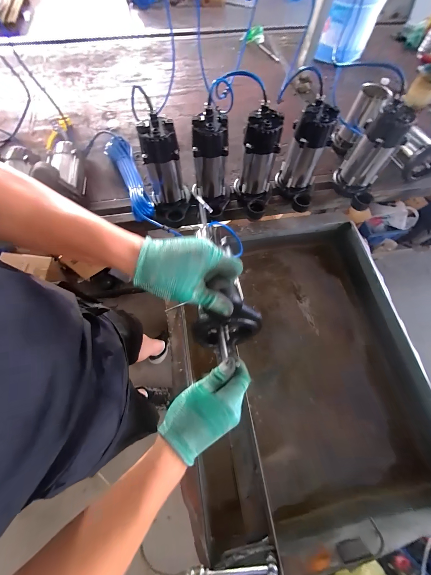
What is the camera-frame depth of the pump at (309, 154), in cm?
64.7
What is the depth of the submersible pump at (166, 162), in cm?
63.9
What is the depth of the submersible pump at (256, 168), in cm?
64.3
